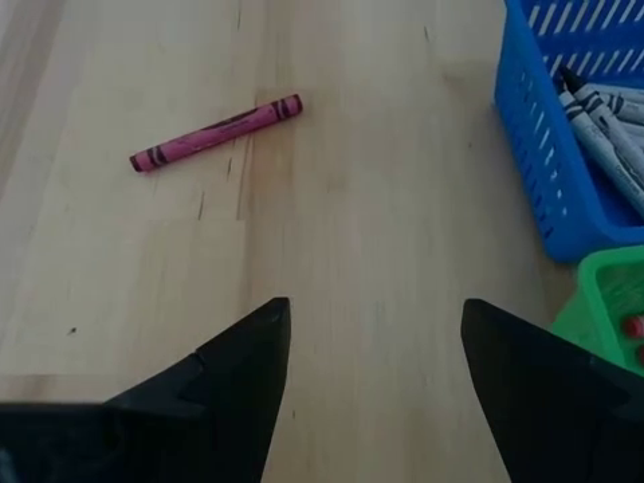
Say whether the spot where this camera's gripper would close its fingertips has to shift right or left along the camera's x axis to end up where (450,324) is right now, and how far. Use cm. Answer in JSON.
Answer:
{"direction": "right", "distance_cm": 3.6}

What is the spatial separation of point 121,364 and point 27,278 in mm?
57

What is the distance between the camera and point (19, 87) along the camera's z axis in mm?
222

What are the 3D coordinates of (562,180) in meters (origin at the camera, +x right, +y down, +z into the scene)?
(0.082, -0.021, 0.144)

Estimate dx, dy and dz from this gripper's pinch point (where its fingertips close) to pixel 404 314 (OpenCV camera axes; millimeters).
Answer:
(18, 9, 63)

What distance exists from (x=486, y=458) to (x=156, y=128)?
19.9 centimetres

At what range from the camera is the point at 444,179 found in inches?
7.66

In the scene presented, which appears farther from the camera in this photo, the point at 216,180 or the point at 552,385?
the point at 216,180

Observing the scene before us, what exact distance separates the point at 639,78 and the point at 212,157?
21.1 centimetres

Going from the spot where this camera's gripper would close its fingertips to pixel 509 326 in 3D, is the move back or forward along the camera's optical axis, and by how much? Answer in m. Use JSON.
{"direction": "back", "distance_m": 0.023}

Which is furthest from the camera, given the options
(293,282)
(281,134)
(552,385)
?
(281,134)

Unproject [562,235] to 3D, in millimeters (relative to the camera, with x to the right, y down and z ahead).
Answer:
(89, -2, 157)

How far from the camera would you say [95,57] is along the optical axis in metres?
0.229

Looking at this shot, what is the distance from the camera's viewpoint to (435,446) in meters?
0.153

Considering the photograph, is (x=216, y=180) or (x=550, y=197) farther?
(x=216, y=180)

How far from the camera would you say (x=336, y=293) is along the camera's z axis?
0.176 m

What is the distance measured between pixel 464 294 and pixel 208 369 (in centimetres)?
13.0

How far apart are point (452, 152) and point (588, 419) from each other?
0.156m

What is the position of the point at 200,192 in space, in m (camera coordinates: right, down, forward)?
(-0.054, -0.022, 0.196)

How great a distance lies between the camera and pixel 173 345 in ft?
0.557

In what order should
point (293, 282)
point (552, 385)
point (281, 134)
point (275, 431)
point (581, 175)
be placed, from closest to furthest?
point (552, 385), point (581, 175), point (275, 431), point (293, 282), point (281, 134)

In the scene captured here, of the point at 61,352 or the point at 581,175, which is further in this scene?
the point at 61,352

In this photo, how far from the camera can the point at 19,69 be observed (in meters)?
0.227

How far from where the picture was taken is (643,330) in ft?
0.512

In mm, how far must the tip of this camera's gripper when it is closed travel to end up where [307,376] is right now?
66

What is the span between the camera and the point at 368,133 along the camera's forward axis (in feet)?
0.673

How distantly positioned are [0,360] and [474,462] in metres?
0.181
